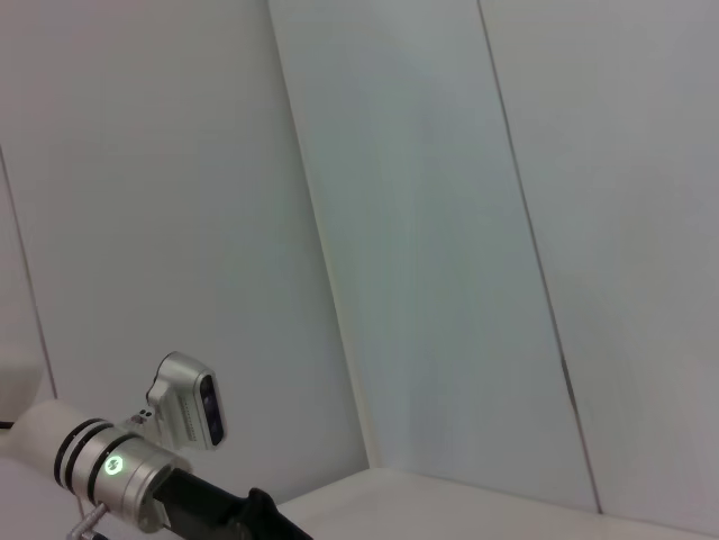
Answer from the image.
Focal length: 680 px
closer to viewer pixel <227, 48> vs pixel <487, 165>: pixel <487, 165>
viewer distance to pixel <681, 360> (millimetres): 603
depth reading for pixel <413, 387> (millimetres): 940
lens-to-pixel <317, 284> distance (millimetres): 1070
